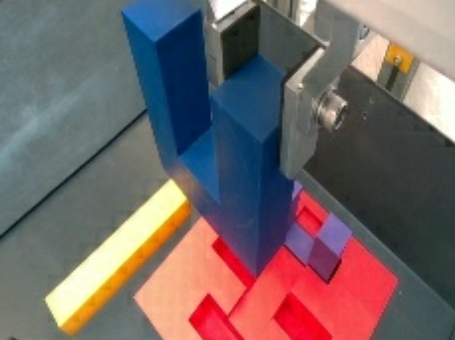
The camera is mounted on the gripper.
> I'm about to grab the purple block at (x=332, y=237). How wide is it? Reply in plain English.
31mm
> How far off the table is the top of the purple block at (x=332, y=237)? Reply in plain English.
It reaches 110mm.
